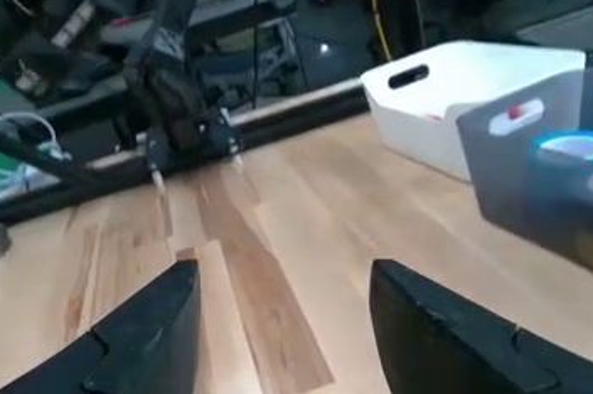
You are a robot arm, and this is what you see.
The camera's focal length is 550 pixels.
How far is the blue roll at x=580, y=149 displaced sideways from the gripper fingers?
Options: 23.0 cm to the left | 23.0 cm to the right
23.0 cm to the right

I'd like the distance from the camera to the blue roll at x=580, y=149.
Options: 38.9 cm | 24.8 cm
38.9 cm

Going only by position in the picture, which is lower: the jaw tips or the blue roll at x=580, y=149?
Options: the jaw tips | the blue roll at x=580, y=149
the jaw tips

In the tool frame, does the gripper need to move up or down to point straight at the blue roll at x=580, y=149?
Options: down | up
down

